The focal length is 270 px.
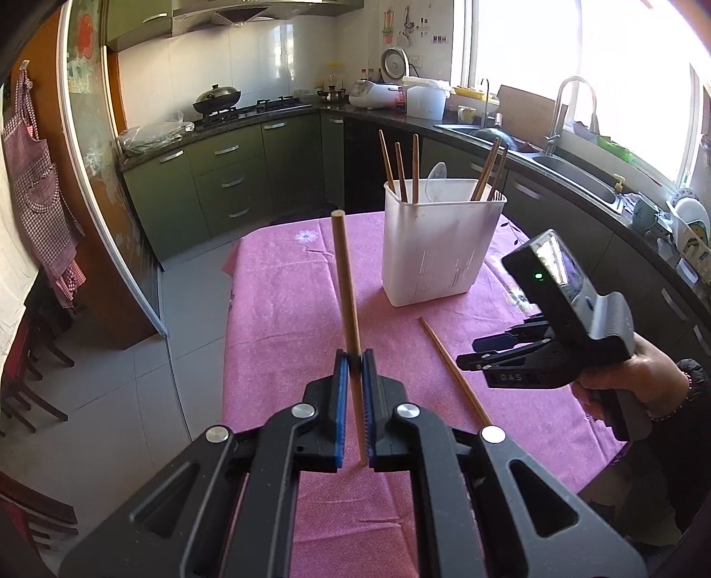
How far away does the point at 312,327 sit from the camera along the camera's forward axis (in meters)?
0.345

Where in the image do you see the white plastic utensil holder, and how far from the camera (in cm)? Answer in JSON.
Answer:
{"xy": [437, 249], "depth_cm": 30.4}

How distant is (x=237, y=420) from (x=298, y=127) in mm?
1712

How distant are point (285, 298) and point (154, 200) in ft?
4.773

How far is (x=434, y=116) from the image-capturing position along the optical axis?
111.2cm

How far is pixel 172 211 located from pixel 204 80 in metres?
1.010

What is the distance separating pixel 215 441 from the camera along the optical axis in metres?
0.062

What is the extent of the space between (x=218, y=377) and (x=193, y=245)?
99.1 cm

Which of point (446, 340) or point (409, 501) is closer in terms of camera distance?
point (409, 501)

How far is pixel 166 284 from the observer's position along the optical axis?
1.438m

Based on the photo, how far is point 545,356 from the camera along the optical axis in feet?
0.538

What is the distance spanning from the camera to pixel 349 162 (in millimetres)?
1497

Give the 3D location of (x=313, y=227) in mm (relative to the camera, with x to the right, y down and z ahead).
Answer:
(-75, -123, 515)

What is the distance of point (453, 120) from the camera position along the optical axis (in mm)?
1140

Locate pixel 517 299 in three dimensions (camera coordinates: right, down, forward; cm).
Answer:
(25.9, 1.4, 37.6)

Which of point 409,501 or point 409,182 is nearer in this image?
point 409,501

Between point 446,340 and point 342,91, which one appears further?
point 342,91

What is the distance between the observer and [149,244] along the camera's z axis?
1.402 meters
